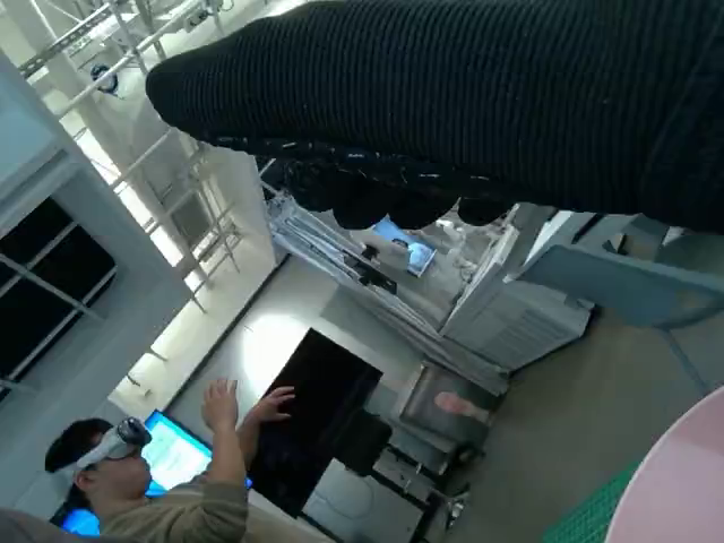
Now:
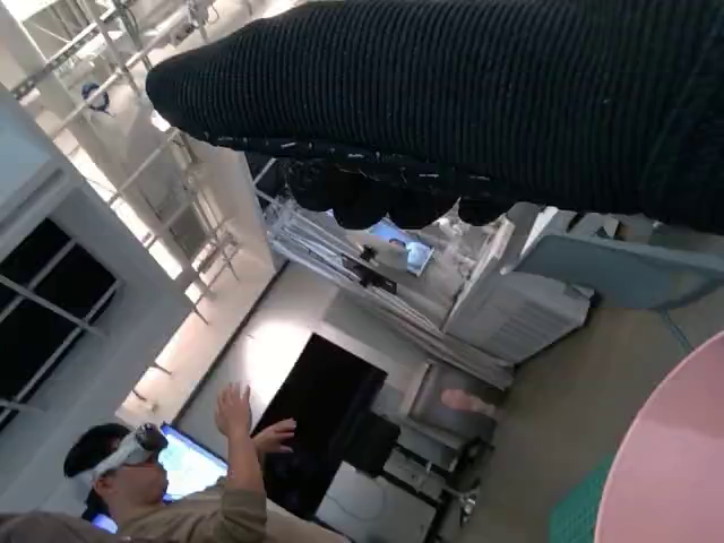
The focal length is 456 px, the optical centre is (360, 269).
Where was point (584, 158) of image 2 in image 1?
on the gripper
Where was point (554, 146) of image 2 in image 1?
on the gripper
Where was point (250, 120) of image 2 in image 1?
on the gripper
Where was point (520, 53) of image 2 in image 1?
on the gripper
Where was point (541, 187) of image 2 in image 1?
on the gripper
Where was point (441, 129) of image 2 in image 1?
on the gripper
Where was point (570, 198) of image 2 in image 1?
on the gripper
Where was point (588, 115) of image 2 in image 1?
on the gripper
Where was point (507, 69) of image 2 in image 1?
on the gripper
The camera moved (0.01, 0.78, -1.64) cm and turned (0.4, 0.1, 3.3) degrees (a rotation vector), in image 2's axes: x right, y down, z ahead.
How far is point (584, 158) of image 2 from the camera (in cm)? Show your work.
Match in image 1: it moves with the camera, so can't triangulate
Depth by eye ≈ 6.1 cm
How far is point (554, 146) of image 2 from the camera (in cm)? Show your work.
Match in image 1: it moves with the camera, so can't triangulate
Depth by eye ≈ 6.2 cm
